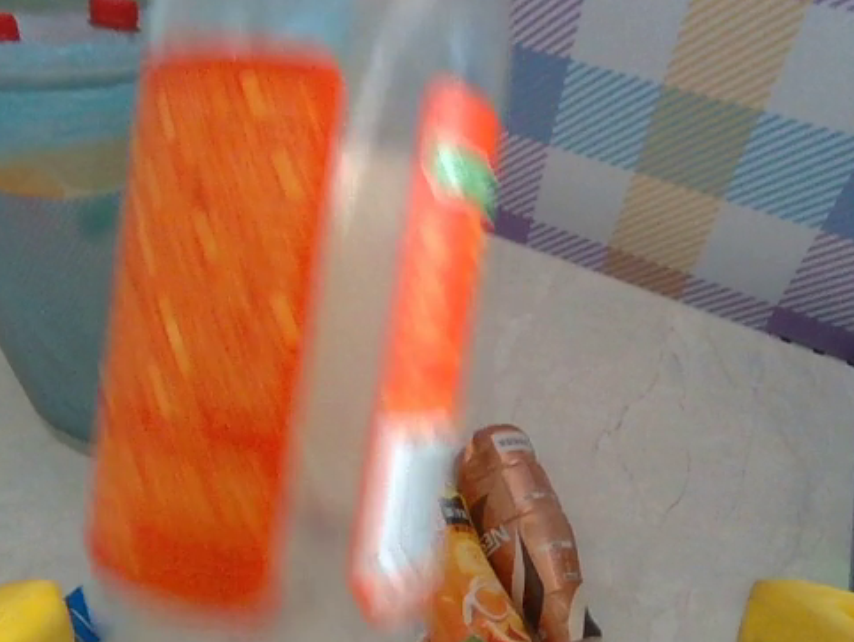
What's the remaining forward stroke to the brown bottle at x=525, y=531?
about 25.0 centimeters
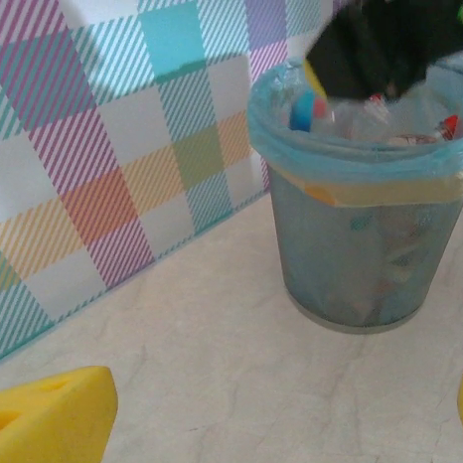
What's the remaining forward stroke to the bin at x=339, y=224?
about 29.1 centimeters
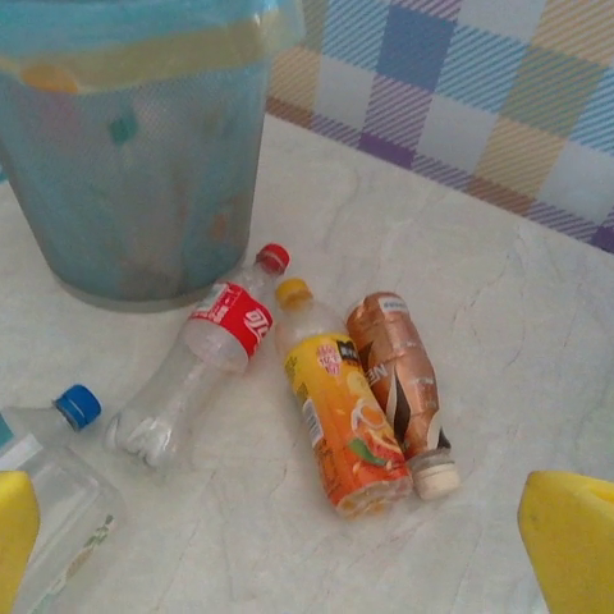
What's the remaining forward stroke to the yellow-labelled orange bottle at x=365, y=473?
about 17.9 centimeters
